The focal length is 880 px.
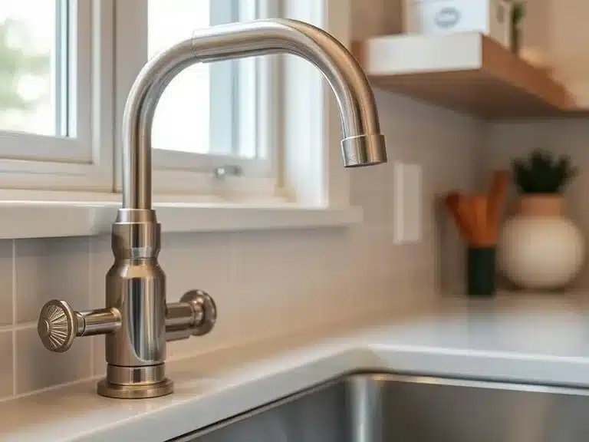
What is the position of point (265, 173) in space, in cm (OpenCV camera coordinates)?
(-4, -7, 132)

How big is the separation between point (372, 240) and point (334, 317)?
0.20 metres

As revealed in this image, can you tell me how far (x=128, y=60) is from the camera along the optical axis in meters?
1.02

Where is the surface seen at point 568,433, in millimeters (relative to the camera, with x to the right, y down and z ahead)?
(305, 236, 979)

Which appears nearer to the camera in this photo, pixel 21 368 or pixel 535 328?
pixel 21 368

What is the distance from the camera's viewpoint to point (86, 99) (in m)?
0.97

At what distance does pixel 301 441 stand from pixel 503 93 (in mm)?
907

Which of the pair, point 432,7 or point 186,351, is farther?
point 432,7

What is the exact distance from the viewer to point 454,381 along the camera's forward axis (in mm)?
1037

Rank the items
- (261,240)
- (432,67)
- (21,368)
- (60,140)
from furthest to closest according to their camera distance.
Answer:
(432,67)
(261,240)
(60,140)
(21,368)

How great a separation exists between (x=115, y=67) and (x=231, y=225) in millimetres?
226

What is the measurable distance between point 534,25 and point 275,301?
108cm

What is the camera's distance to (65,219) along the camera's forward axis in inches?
31.2

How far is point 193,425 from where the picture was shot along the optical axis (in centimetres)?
77

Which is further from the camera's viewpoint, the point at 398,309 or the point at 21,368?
the point at 398,309

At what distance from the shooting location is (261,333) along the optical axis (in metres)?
1.17

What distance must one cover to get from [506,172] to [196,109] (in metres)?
0.88

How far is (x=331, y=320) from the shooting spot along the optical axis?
1351 millimetres

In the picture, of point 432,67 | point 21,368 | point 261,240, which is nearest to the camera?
point 21,368

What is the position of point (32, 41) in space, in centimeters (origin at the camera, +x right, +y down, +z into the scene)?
(-29, -20, 96)

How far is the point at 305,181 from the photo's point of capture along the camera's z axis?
133cm

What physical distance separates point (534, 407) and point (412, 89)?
27.9 inches

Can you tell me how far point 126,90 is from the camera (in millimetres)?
1013
